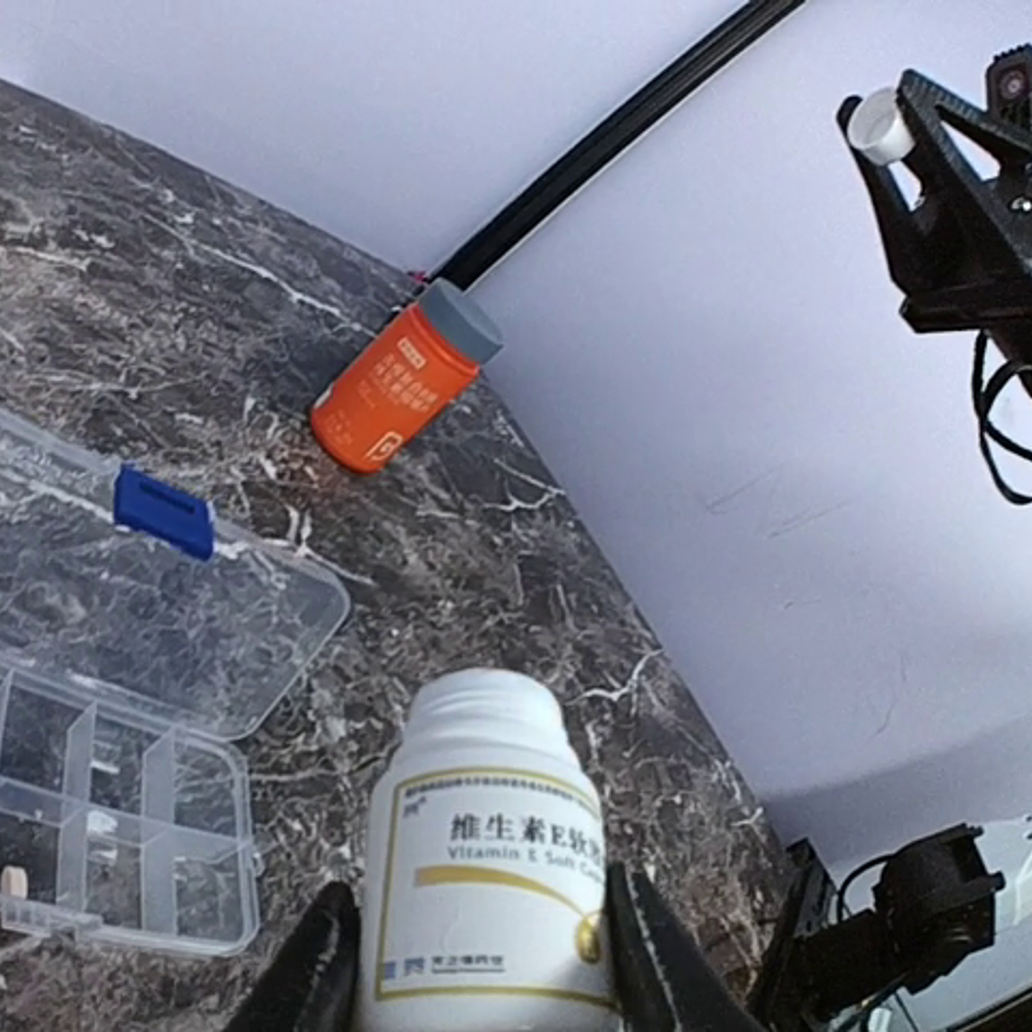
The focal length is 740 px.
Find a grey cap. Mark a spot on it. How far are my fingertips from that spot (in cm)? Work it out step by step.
Where the fingertips would meet: at (487, 910), depth ≈ 9.2 cm
Grey cap: at (456, 317), depth ≈ 36.0 cm
Ahead = object depth − fingertip depth = 36.0 − 9.2 = 26.8 cm
Right of the fingertips ≈ -0.9 cm
Down from the fingertips ≈ -15.5 cm
Total distance = √(ahead² + right² + down²) = √(26.8² + (-0.9)² + (-15.5)²) = 31.0 cm
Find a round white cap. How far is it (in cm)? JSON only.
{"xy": [878, 130], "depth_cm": 21.3}
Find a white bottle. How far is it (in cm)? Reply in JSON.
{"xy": [484, 923], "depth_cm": 7.4}
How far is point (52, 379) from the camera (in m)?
0.264
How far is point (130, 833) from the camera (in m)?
0.176
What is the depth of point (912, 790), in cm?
57.5
